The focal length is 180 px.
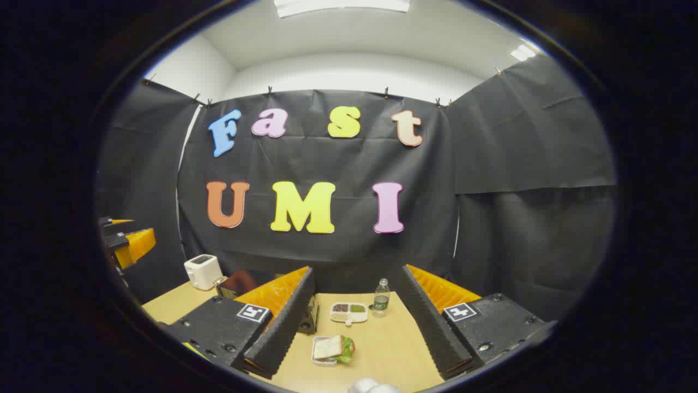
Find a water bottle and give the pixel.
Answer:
[382, 297]

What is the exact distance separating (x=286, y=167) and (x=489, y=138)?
109.4cm

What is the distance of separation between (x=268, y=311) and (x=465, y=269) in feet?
3.27

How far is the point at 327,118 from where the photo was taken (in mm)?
949

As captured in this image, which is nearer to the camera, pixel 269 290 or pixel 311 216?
pixel 269 290

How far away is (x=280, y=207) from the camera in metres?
0.89

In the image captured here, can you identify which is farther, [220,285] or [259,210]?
[259,210]

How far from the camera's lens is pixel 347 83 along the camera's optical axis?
0.99 m

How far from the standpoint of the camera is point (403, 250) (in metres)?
0.88

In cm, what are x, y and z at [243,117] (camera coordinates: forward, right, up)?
(90.0, -72.5, 63.1)

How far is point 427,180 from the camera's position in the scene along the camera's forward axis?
914mm

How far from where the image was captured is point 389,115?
0.96 metres

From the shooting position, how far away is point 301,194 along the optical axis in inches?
35.57

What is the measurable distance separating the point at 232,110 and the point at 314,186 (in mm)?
918

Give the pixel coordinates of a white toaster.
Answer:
(203, 271)

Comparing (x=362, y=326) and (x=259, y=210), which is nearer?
(x=362, y=326)

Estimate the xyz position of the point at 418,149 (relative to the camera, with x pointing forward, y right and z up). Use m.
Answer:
(0.925, 0.389, 0.331)

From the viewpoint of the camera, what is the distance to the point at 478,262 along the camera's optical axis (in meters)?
0.65

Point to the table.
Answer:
[392,344]

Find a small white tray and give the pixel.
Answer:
[324, 363]

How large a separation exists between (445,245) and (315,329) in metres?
0.82
